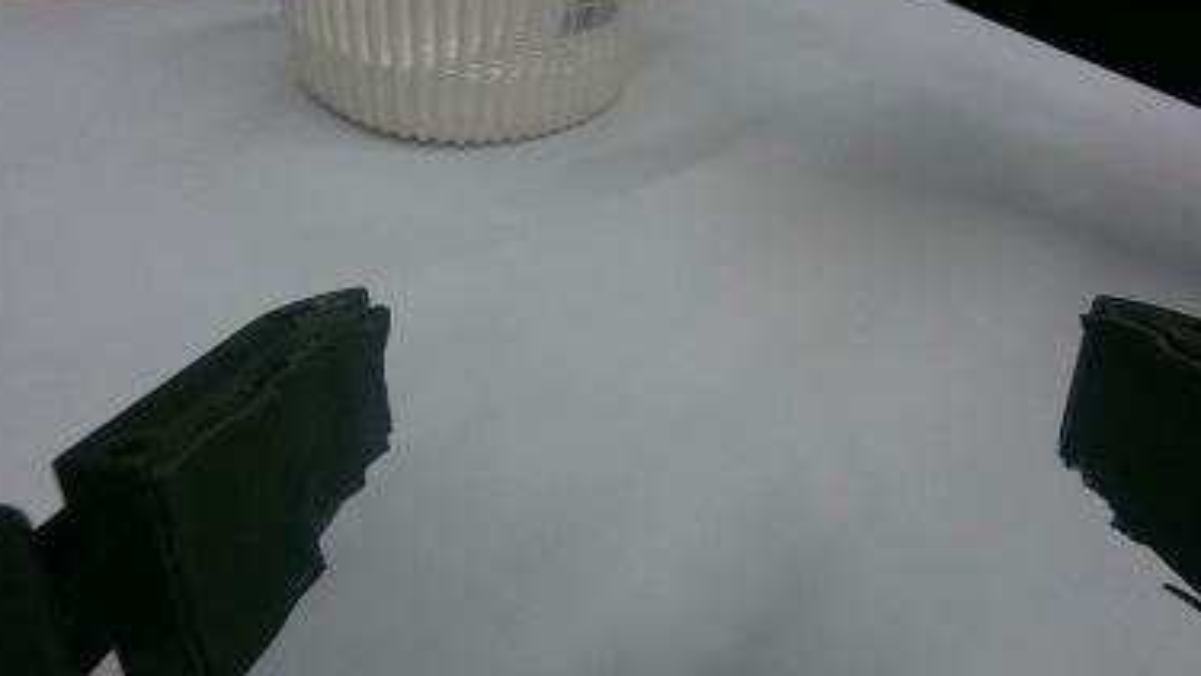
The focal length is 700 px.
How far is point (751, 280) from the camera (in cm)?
25.1
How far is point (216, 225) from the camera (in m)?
0.219
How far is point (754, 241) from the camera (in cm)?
26.9
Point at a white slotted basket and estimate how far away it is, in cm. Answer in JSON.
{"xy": [465, 8], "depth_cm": 23.5}
